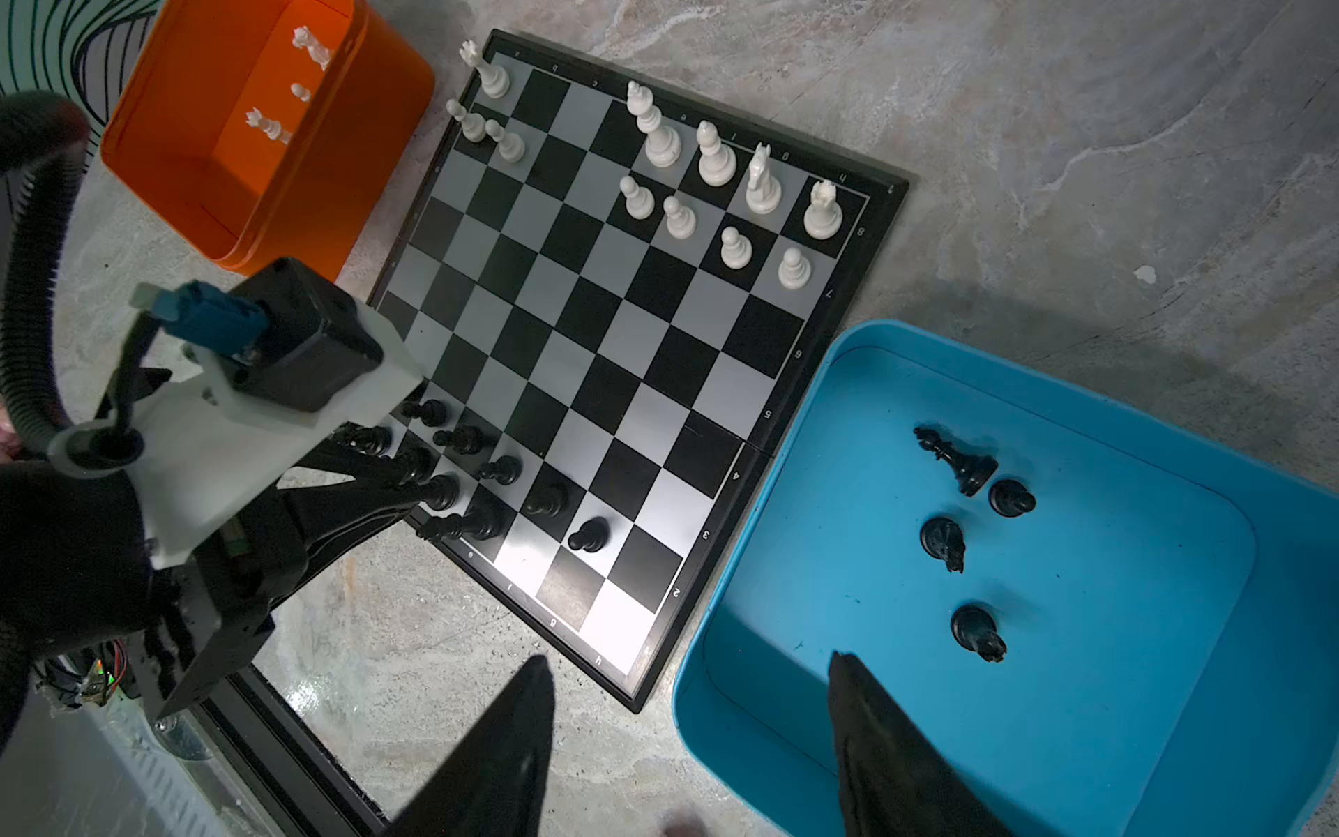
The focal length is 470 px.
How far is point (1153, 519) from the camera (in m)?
0.200
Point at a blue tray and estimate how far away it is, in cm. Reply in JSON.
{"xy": [1194, 723], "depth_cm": 18.4}
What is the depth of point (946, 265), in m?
0.233
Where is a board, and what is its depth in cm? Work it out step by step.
Location: (622, 378)
Opposite edges: (469, 573), (704, 103)
Apparent size = sqrt((704 - 469)^2 + (573 - 103)^2) = 525 px
Physical size: about 28.1 cm
Distance from the camera = focal length * physical size / apparent size = 470 * 28.1 / 525 = 25.2 cm
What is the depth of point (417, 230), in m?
0.307
